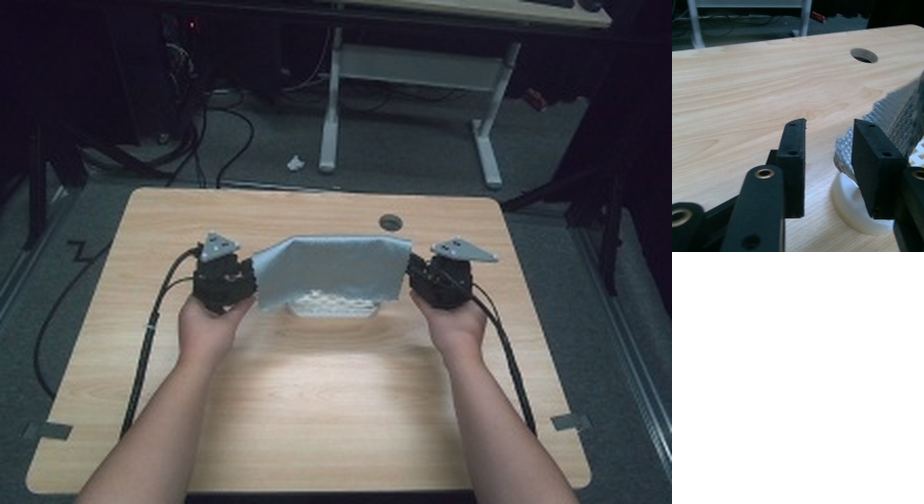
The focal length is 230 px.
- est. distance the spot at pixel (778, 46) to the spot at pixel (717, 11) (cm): 167.4
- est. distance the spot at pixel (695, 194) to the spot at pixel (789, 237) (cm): 8.2
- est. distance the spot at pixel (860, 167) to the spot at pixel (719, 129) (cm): 17.9
